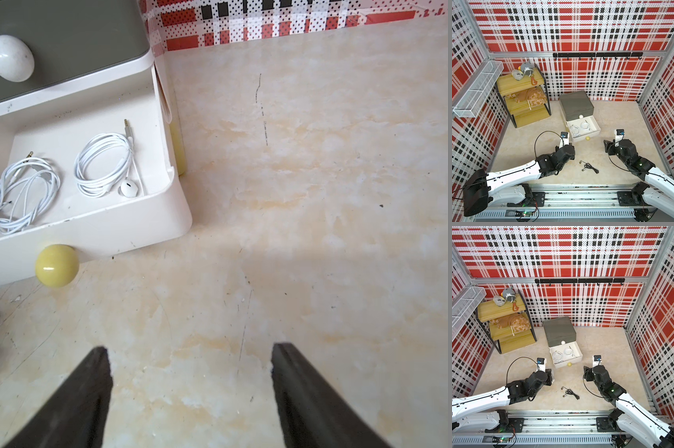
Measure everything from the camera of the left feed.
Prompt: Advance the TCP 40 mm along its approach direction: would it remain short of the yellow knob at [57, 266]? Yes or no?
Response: Yes.

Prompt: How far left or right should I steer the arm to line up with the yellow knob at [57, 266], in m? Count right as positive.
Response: -0.093

